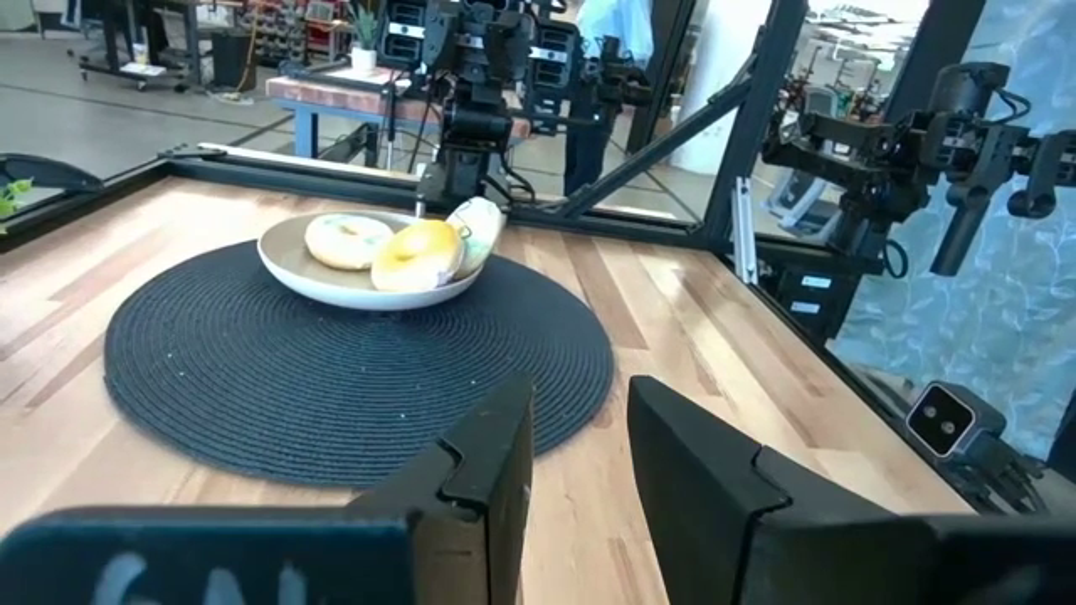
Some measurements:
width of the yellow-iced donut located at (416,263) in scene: 7.8 centimeters
